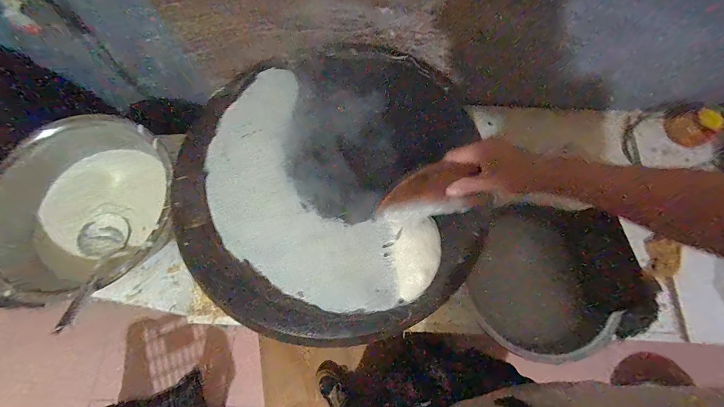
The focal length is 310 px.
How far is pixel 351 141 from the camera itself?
540mm

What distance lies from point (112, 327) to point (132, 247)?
699mm

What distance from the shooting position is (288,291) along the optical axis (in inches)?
18.79

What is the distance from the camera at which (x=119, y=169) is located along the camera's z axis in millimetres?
810

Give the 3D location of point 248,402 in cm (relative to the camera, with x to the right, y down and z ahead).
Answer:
(-43.4, 76.5, 118.6)

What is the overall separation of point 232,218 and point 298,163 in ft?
0.47

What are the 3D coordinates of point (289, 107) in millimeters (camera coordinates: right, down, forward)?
(-135, -176, 571)

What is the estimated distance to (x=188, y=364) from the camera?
1.24 meters

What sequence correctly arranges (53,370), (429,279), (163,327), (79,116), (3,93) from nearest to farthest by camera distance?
(429,279), (3,93), (79,116), (53,370), (163,327)

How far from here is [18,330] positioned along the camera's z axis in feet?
3.24

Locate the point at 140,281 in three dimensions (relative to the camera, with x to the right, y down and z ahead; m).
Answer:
(-0.541, 0.189, 0.755)

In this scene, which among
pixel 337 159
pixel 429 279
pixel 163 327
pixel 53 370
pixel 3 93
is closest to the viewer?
pixel 429 279

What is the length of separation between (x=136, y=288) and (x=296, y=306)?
536 millimetres

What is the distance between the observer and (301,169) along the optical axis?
0.53 m

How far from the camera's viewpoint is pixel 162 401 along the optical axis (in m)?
1.01

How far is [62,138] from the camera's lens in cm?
78.2

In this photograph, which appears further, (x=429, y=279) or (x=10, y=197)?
(x=10, y=197)

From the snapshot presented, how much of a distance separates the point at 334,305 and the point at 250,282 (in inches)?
5.28

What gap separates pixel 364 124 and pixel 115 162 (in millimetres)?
708

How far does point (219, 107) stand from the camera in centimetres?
56.3

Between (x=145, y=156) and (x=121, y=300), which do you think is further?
(x=145, y=156)

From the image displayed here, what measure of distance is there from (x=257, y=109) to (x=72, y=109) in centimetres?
60.1

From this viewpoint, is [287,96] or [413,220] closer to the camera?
[413,220]
